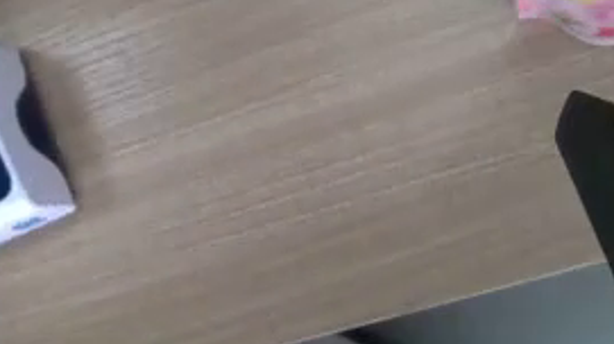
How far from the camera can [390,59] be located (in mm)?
412

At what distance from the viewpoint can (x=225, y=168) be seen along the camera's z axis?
1.405 ft

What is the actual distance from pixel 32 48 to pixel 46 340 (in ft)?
0.61

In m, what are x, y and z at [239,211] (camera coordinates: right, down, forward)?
(-0.040, 0.023, 0.428)

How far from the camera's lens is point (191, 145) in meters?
0.43

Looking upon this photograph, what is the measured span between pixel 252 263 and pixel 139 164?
9.1 cm

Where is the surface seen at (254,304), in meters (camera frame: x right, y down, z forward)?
(-0.031, 0.077, 0.428)

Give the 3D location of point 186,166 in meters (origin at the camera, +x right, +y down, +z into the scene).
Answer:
(-0.071, -0.003, 0.432)

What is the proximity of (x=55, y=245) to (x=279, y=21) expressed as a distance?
0.641 ft

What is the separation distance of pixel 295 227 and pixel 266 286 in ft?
0.13

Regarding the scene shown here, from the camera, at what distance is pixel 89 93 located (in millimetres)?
441

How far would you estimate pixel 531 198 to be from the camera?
1.321 feet

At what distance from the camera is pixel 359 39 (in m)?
0.41

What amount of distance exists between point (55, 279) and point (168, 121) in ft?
0.41

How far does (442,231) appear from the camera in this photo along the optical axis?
410 millimetres

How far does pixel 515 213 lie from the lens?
15.92 inches

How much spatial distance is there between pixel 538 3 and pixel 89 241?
28.2 cm

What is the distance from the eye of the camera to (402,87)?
411 millimetres
